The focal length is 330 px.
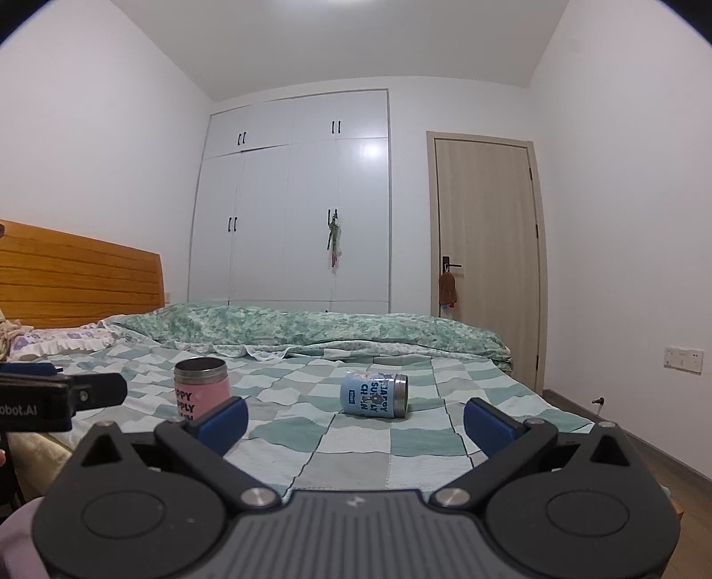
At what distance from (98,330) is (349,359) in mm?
1130

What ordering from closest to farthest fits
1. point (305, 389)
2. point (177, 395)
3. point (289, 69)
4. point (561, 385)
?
point (177, 395) < point (305, 389) < point (561, 385) < point (289, 69)

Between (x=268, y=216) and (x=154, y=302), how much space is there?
43.50 inches

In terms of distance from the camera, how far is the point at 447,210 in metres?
2.314

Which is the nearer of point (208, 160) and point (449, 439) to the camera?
point (449, 439)

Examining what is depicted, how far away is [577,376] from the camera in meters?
1.778

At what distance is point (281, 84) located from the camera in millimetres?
2419

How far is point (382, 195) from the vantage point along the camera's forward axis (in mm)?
2366

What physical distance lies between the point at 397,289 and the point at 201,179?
6.597 ft

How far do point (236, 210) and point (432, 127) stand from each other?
1750 millimetres

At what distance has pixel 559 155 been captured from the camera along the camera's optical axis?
186.1cm

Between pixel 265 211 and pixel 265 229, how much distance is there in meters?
0.155

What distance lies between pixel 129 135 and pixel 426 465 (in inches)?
101.07

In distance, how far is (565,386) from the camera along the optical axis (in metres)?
1.926

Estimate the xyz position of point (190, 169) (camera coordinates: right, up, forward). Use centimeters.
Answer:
(-150.0, 135.1, 241.6)

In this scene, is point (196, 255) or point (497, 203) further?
point (196, 255)

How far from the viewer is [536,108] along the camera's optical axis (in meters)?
2.072

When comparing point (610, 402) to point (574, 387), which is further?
point (574, 387)

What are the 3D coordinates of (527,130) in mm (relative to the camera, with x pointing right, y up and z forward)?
(1417, 1623, 2201)

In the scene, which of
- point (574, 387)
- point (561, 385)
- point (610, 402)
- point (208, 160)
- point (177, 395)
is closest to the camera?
point (177, 395)

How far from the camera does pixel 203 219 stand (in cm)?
255.2

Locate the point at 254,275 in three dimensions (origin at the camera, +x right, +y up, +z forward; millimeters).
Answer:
(-830, 368, 2498)

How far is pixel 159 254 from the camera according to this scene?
217.5cm
